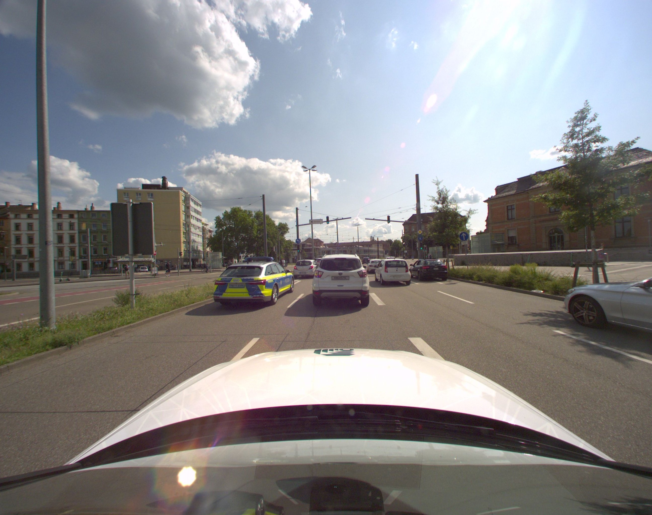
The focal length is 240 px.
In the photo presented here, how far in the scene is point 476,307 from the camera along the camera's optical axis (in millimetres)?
7184

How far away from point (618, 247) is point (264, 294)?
44311 millimetres

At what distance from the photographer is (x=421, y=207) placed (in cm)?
2710

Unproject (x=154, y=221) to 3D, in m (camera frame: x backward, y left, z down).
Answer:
(-7.60, 5.50, -1.07)

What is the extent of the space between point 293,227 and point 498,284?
83.4 ft

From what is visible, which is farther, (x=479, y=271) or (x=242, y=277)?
(x=479, y=271)

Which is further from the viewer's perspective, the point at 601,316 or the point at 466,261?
the point at 466,261

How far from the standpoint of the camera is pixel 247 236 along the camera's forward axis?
261 ft

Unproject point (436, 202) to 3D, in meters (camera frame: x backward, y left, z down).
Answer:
(-19.42, -8.43, -4.23)

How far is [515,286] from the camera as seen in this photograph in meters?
11.0

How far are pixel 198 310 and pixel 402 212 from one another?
83.6ft

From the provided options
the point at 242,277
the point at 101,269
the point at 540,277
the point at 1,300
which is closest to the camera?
the point at 242,277

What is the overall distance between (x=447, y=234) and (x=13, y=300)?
24894 mm

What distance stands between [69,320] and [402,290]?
10.8m

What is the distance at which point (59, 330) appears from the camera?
16.1 feet

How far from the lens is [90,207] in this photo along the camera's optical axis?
7056 cm

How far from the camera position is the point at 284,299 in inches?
361

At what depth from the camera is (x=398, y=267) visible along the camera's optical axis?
13137 mm

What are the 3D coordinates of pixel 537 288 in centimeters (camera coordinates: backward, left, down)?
(-985, -837, 128)

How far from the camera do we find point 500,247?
3619 centimetres

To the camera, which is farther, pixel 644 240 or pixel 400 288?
pixel 644 240

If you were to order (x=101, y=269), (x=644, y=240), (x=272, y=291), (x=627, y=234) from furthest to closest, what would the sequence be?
(x=101, y=269), (x=627, y=234), (x=644, y=240), (x=272, y=291)

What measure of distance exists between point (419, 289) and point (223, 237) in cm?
7767
